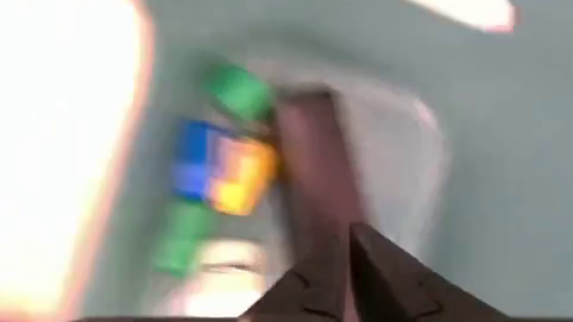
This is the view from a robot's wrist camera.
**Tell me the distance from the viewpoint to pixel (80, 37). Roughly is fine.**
19 cm

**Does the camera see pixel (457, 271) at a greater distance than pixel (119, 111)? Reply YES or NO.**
YES

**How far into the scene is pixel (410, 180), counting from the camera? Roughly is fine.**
23 cm

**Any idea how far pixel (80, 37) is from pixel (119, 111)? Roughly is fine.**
4 cm

